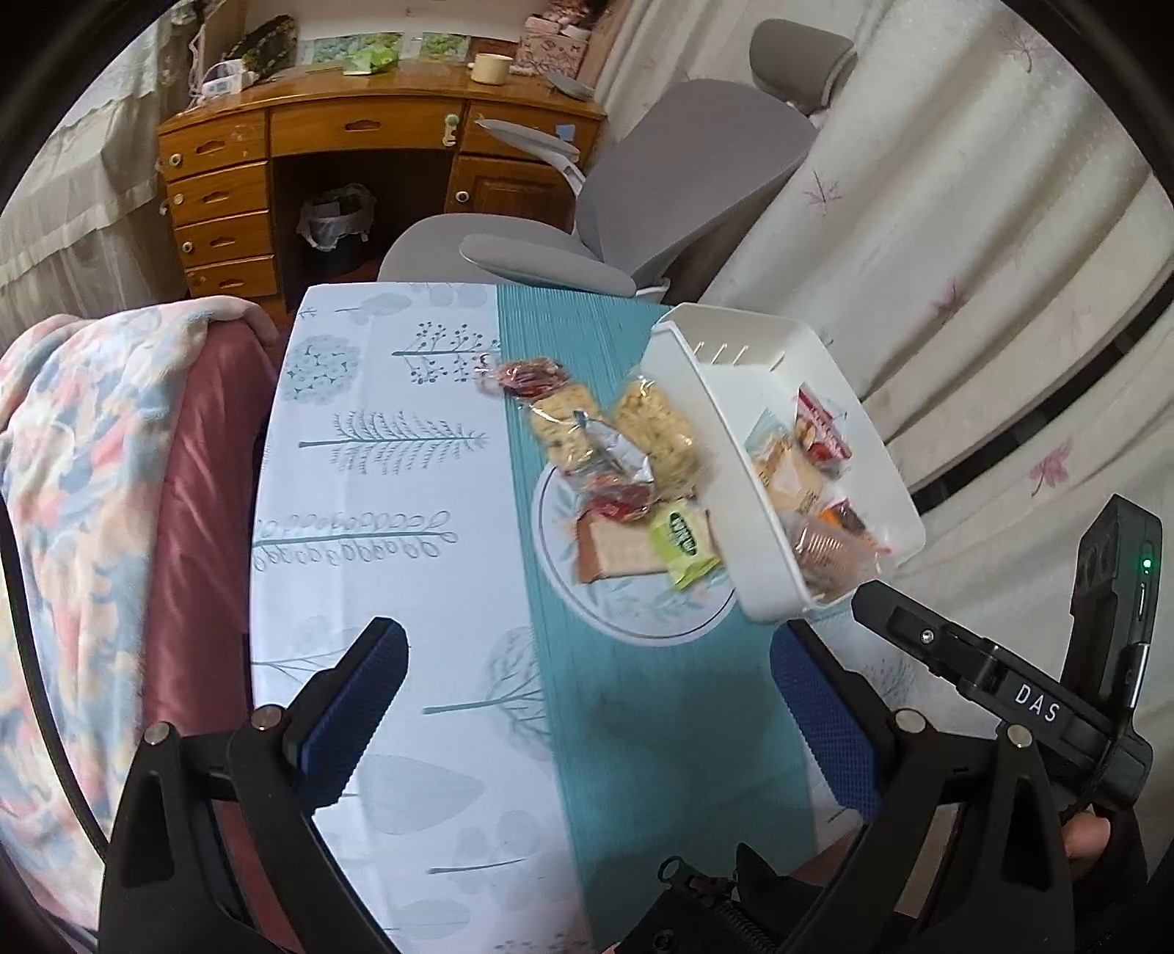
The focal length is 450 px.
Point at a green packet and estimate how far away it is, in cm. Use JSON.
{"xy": [682, 541], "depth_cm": 36.2}
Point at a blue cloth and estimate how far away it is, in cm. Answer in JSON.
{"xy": [679, 746], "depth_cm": 31.3}
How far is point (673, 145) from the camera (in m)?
0.61
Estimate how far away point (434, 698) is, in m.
0.28
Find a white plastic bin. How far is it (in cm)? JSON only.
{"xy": [727, 365], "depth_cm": 54.0}
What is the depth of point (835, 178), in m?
0.39
